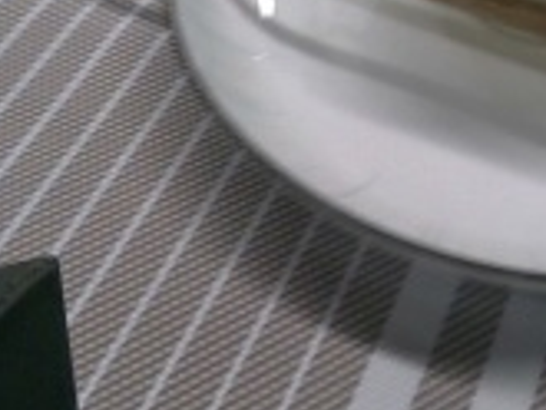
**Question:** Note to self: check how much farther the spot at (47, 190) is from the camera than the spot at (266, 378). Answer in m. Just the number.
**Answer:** 0.031

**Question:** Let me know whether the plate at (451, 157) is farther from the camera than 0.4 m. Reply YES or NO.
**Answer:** NO

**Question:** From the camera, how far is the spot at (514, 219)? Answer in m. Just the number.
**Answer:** 0.155

